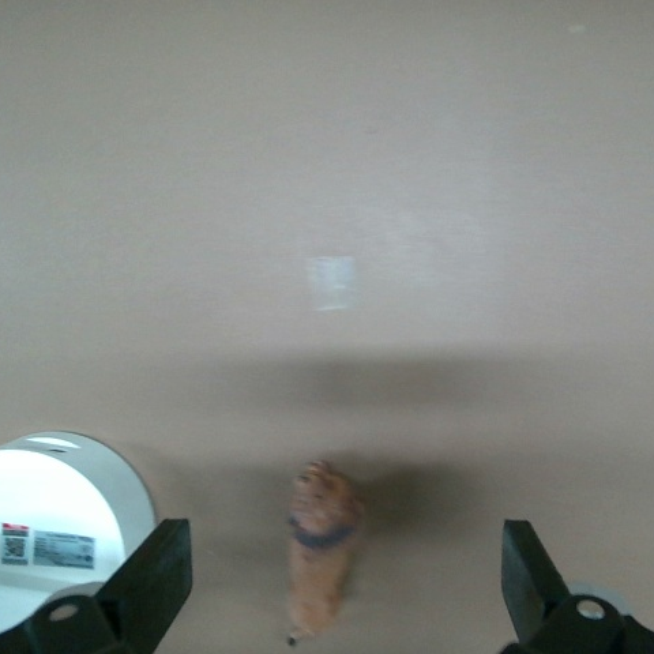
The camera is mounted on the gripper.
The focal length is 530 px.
The white disc stand seen at (38, 525) is located 22 cm from the end effector's fingertips.
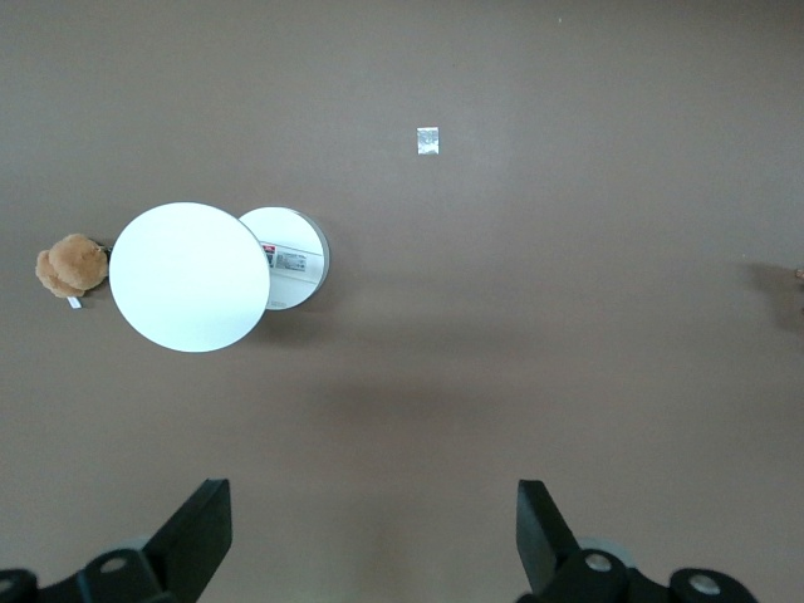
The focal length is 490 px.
The white round-disc stand seen at (189, 278) is located 27 cm from the end effector's fingertips.
